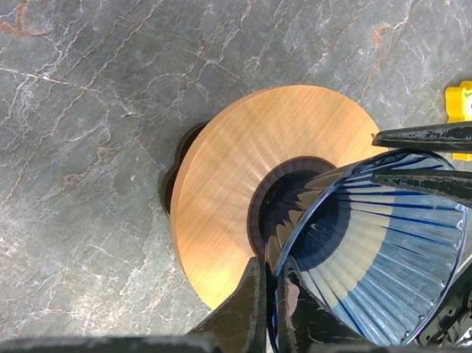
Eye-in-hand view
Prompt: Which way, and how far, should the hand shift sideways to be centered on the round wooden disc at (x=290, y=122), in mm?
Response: Right 7 mm

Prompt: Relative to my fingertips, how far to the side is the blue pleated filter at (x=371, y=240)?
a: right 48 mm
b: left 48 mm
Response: a

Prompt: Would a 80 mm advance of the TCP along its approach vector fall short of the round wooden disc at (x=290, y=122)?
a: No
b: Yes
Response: a

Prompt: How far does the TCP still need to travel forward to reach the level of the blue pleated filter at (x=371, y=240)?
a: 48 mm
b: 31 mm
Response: b

